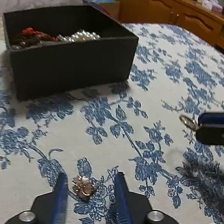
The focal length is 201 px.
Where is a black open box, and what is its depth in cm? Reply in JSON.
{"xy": [72, 60], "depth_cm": 17.7}
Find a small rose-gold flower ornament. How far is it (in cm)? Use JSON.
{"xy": [83, 187], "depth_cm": 13.2}
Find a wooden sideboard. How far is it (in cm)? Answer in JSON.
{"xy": [189, 11], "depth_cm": 113.5}
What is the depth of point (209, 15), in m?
1.018
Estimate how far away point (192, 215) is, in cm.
13.0
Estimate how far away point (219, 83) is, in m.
0.264
